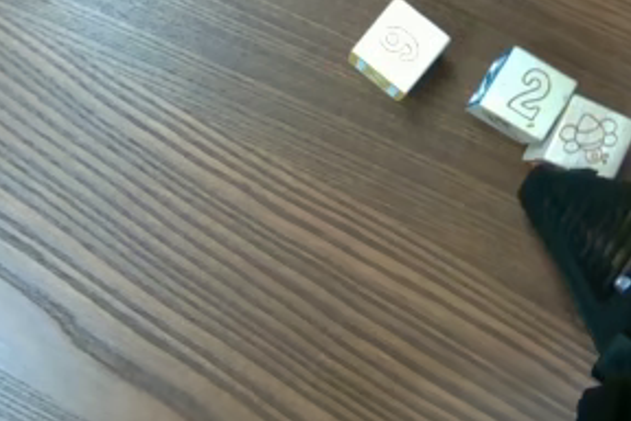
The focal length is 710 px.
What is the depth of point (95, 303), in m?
0.33
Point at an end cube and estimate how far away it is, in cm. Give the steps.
Position in the image: (399, 49)
Edge pixels: (372, 80), (423, 17)
Size in pixels = √((423 - 372)² + (80 - 17)²) = 81 px
True size ≈ 3.3 cm
Depth = focal length × true size / size in pixels = 710 × 3.3 / 81 = 28.9 cm
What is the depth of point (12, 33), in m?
0.34
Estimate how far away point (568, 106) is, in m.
0.29
